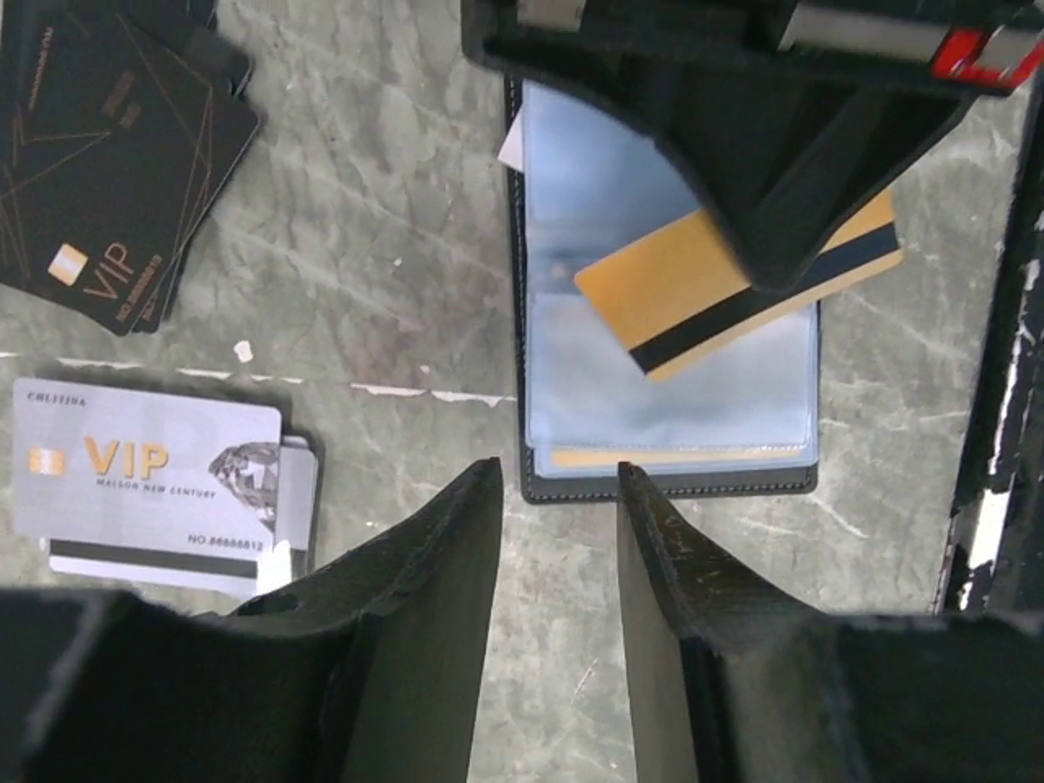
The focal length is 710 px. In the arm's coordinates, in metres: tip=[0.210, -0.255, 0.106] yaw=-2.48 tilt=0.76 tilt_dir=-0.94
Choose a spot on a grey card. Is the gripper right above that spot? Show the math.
Grey card: at (144, 468)
Going straight down, the gripper lands at: (563, 413)
Offset right in the picture ≈ -0.140 m
Offset up in the picture ≈ -0.019 m
Picture right, in the arm's axes = (cos(yaw), sin(yaw)) = (cos(-2.48), sin(-2.48)) = (-0.789, -0.614)
Picture up, in the arm's axes = (-sin(yaw), cos(yaw)) = (0.614, -0.789)
Move = offset right · picture right + offset up · picture up = -0.140 · (-0.789, -0.614) + (-0.019) · (0.614, -0.789) = (0.099, 0.101) m
Goal = tip + move = (0.210, -0.255) + (0.099, 0.101) = (0.309, -0.154) m
Length of the move = √(0.099² + 0.101²) = 0.141 m
Lined up (within 0.02 m)? 0.141 ≥ 0.02, so no
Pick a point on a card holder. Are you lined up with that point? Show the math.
Card holder: at (744, 472)
Going straight down, the gripper lands at: (563, 413)
Offset right in the picture ≈ 0.063 m
Offset up in the picture ≈ -0.023 m
Picture right, in the arm's axes = (cos(yaw), sin(yaw)) = (cos(-2.48), sin(-2.48)) = (-0.789, -0.614)
Picture up, in the arm's axes = (-sin(yaw), cos(yaw)) = (0.614, -0.789)
Move = offset right · picture right + offset up · picture up = 0.063 · (-0.789, -0.614) + (-0.023) · (0.614, -0.789) = (-0.064, -0.021) m
Goal = tip + move = (0.210, -0.255) + (-0.064, -0.021) = (0.146, -0.276) m
Length of the move = √((-0.064)² + (-0.021)²) = 0.067 m
Lined up (within 0.02 m)? 0.067 ≥ 0.02, so no
